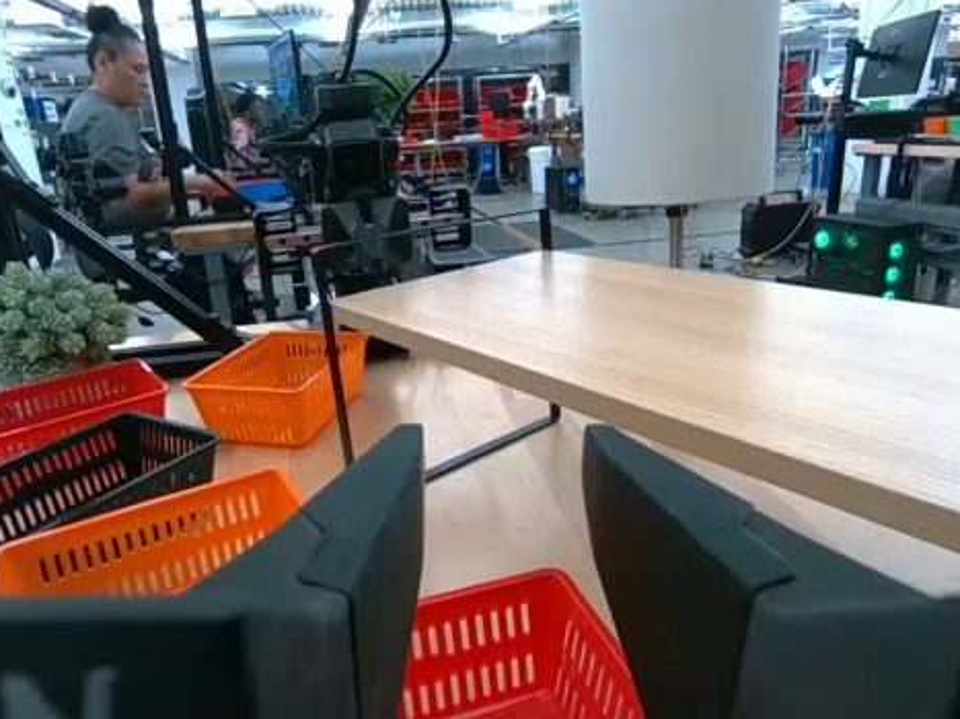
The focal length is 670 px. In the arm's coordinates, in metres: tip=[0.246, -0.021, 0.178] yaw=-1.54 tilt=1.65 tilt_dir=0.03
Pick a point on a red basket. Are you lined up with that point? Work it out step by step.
Red basket: at (512, 650)
Where the gripper would land if it went straight down: (527, 697)
Error right in the picture ≈ 0.004 m
Error up in the picture ≈ 0.140 m
Picture right, in the arm's axes = (cos(yaw), sin(yaw)) = (cos(-1.54), sin(-1.54)) = (0.031, -1.000)
Picture up, in the arm's axes = (-sin(yaw), cos(yaw)) = (1.000, 0.031)
Move = error right × picture right + error up × picture up = 0.004 × (0.031, -1.000) + 0.140 × (1.000, 0.031) = (0.140, 0.000) m
New position = tip + move = (0.246, -0.021) + (0.140, 0.000) = (0.386, -0.021) m
Length of the move = √(0.140² + 0.000²) = 0.140 m
Lined up (within 0.02 m)? 0.140 ≥ 0.02, so no
